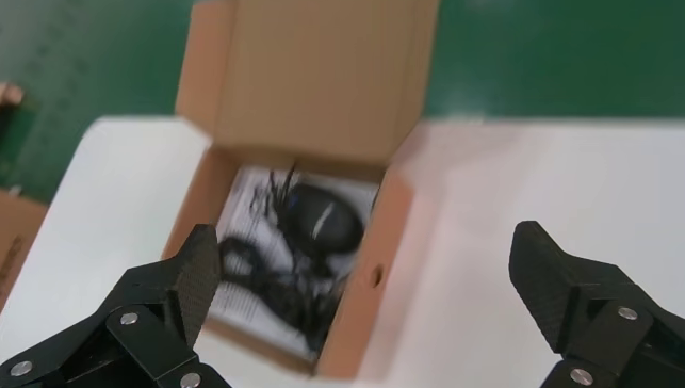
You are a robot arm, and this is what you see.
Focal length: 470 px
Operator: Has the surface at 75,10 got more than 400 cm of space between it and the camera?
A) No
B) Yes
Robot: A
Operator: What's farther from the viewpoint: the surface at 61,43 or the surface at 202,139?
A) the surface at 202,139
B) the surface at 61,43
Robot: B
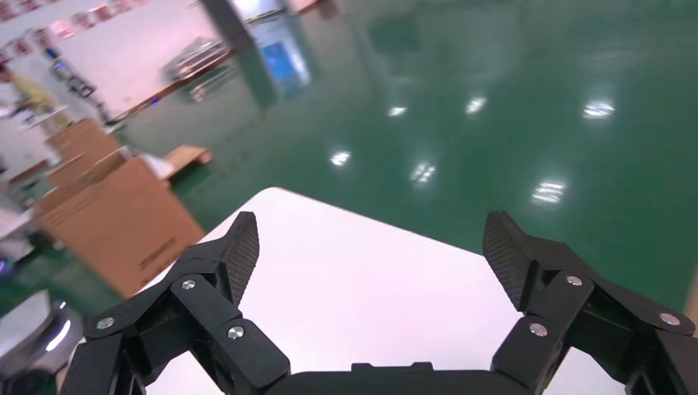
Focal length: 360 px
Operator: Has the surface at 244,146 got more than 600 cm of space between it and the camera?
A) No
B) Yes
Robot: A
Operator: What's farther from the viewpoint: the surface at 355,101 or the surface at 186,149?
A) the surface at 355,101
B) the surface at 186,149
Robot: B
